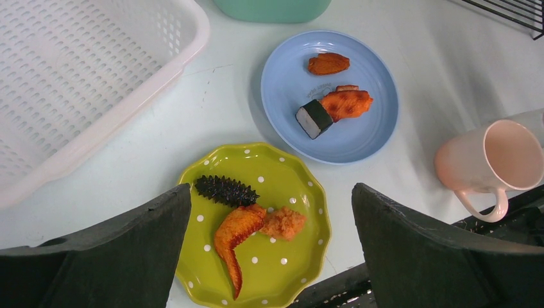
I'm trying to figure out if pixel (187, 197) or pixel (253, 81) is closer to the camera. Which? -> pixel (187, 197)
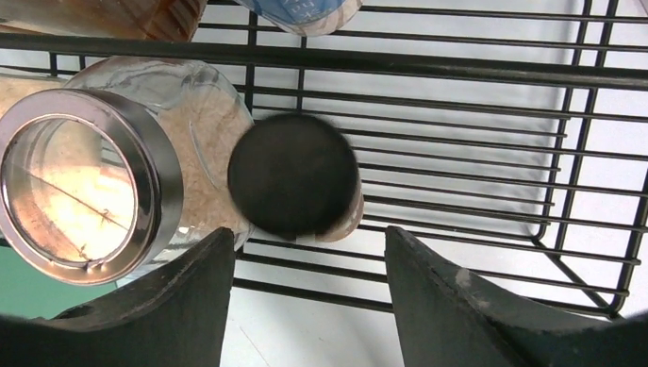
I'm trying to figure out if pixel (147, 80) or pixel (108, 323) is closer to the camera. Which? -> pixel (108, 323)
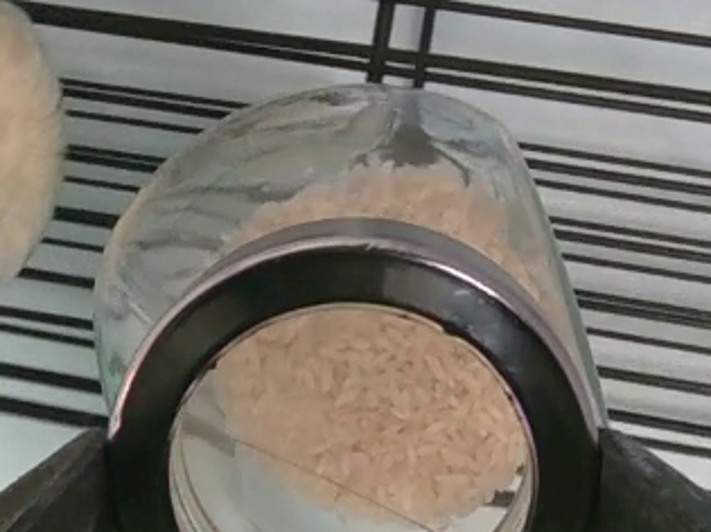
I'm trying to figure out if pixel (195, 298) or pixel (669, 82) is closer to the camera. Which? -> pixel (195, 298)
